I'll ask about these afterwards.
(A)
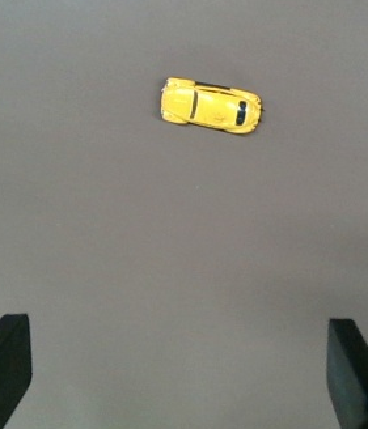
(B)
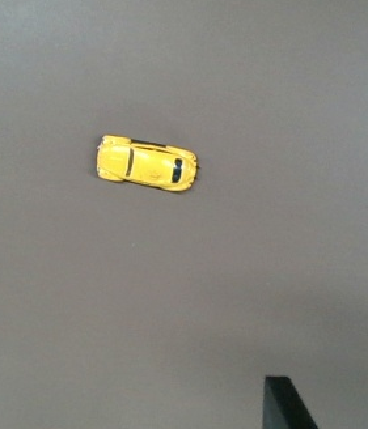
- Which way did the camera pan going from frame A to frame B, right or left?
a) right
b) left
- a) right
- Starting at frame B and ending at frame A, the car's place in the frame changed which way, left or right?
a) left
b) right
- b) right
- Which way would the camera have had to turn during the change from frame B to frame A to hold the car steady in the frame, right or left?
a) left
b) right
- b) right
